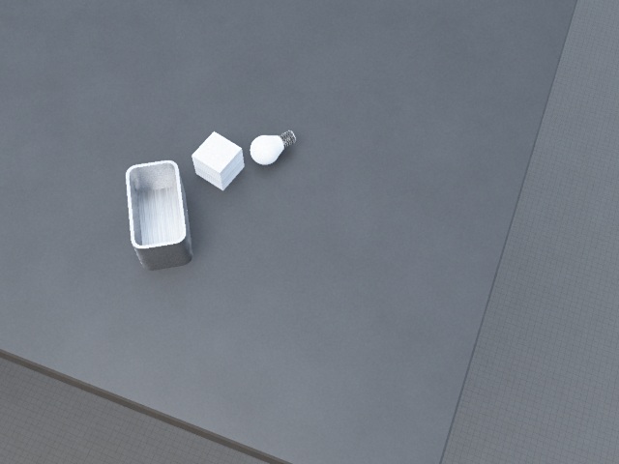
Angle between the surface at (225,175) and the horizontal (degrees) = 90 deg
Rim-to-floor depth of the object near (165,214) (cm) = 4.1cm
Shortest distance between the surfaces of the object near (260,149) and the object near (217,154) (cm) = 0.9cm
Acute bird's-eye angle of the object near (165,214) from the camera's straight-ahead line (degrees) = 10 deg
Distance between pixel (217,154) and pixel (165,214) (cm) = 7.2cm
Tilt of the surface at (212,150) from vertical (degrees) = 90 deg
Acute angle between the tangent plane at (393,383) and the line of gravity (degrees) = 90 deg
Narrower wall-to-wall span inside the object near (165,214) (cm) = 4.0cm
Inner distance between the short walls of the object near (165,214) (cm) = 7.8cm
